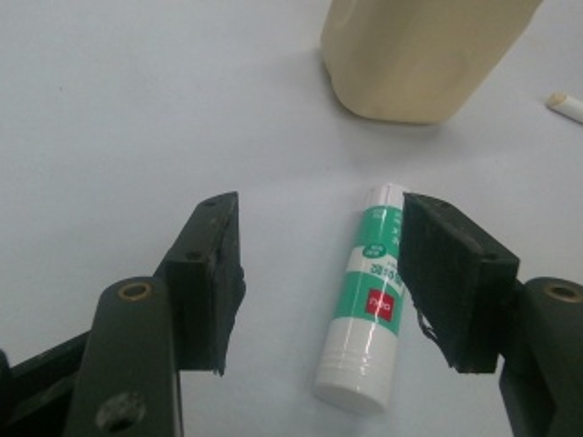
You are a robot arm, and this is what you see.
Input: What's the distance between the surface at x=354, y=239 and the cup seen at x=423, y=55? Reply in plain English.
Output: From the surface at x=354, y=239 to the cup seen at x=423, y=55 it is 10 cm.
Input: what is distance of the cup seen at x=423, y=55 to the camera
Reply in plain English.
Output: The cup seen at x=423, y=55 lies at roughly 20 cm from the camera.
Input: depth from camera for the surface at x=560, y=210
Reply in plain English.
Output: The surface at x=560, y=210 has a depth from the camera of 25 cm.
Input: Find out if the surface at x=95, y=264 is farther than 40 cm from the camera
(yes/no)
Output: No.
